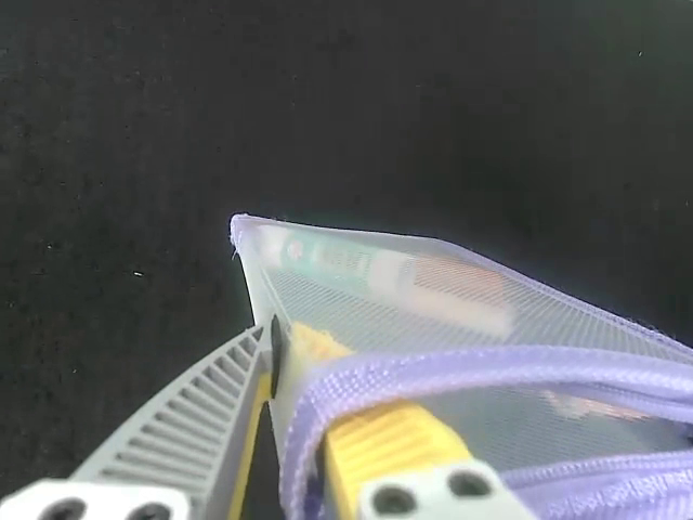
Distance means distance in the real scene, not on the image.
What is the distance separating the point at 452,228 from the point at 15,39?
0.273m

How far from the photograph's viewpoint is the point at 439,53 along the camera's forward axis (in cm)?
31.8

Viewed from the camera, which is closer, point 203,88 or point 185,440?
point 185,440

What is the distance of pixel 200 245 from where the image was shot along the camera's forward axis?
0.921 feet

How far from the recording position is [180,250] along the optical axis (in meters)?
0.278

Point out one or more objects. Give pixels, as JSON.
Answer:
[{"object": "purple zip tape", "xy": [434, 373]}, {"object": "stick", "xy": [391, 275]}, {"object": "pouch", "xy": [466, 325]}]

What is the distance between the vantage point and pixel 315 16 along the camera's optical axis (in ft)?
0.998

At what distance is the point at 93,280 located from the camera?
0.268 metres

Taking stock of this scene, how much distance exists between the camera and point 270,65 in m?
0.296

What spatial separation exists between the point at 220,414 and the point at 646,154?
35.6 centimetres

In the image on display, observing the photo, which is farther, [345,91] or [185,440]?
[345,91]

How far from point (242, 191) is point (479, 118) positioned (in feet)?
0.523

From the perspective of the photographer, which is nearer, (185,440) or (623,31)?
(185,440)

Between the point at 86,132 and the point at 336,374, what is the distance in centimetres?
23.8

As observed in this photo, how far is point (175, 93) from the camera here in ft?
0.934

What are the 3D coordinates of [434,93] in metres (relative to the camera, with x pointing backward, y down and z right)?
(-0.315, -0.102, 0.064)

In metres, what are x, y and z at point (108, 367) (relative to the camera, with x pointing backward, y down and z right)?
(-0.267, 0.062, -0.122)

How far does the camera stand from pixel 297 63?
299mm
